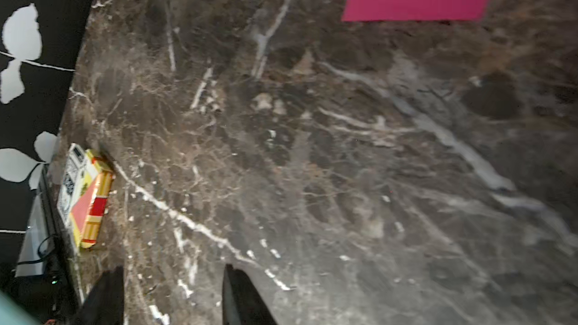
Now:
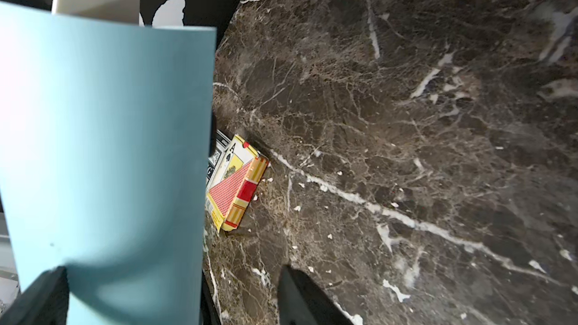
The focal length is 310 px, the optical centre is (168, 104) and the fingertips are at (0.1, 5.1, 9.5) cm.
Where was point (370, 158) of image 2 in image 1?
[170, 167]
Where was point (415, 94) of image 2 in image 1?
[193, 106]
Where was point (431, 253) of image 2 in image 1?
[202, 251]
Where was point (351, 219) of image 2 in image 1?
[161, 225]
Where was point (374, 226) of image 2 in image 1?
[173, 231]
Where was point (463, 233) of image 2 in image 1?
[217, 231]
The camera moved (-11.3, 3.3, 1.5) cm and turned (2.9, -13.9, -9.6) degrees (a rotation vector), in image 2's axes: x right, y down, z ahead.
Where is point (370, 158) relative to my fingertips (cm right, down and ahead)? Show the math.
In image 1: (170, 167)
Lens distortion: small
With the camera's turn undone = (170, 167) rotated by (-2.9, 13.9, 9.6) degrees = (234, 191)
Shift in x = 234 - 370 = -136 px
Pixels from centre = 234 - 168 = 66 px
Depth = (focal length × move right - pixels from centre × move ahead) / shift = (310 × (-11.3) - 66 × 1.5) / (-136) = (-3503 - 99) / (-136) = -3602 / (-136) = 26.5 cm
Right of the camera ≈ 17.4 cm
Down from the camera ≈ 4.3 cm
From the fingertips = (right, down, depth) - fingertips = (17.4, 4.3, 26.5) - (0.1, 5.1, 9.5) = (17.3, -0.8, 17.0) cm
Would closing now pinch that exact spot? no
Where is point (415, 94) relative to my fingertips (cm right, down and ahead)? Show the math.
In image 1: (193, 106)
Lens distortion: small
With the camera's turn undone = (193, 106) rotated by (-2.9, 13.9, 9.6) degrees = (269, 133)
Shift in x = 269 - 415 = -146 px
Pixels from centre = 269 - 168 = 101 px
Depth = (focal length × move right - pixels from centre × move ahead) / shift = (310 × (-11.3) - 101 × 1.5) / (-146) = (-3503 - 151.5) / (-146) = -3654.5 / (-146) = 25.0 cm
Right of the camera ≈ 20.1 cm
Down from the camera ≈ -0.8 cm
From the fingertips = (right, down, depth) - fingertips = (20.1, -0.8, 25.0) - (0.1, 5.1, 9.5) = (20.0, -5.9, 15.5) cm
Would closing now pinch that exact spot? no
